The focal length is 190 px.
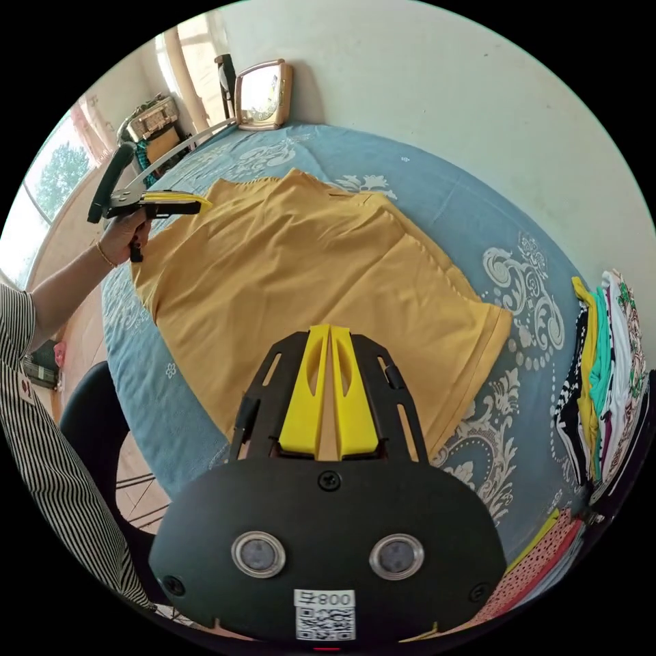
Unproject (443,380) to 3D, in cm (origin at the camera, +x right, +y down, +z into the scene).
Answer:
(14.5, 5.9, 21.8)

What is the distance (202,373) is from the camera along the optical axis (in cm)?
23.2

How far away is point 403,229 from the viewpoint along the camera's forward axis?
29.0 cm

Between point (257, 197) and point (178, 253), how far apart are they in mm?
219

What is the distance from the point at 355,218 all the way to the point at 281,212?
0.441 ft

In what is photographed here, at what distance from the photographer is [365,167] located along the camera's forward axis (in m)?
0.392

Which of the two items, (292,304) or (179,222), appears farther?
(179,222)

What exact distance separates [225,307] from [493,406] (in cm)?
43.1

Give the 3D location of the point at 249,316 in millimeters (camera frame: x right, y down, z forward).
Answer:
(-116, -25, 257)

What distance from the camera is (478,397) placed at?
0.719 ft

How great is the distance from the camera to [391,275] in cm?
27.3

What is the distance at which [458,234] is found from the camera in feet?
1.017

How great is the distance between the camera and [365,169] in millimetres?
387

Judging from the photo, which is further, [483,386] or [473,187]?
[473,187]

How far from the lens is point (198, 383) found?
0.227 metres

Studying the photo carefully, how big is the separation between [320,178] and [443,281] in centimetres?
38.3

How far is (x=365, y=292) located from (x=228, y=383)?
22.5 centimetres

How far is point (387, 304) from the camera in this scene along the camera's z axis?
10.22 inches

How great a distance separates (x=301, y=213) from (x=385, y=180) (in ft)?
0.836

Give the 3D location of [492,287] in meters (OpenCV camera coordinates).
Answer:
(0.296, -0.087, 0.272)

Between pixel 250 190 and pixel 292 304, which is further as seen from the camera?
pixel 250 190
